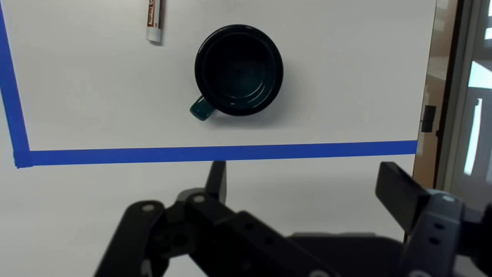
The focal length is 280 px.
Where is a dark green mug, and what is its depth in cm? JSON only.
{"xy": [238, 62], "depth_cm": 40.0}
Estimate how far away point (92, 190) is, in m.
0.445
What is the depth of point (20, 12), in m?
0.374
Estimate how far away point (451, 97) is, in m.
1.194
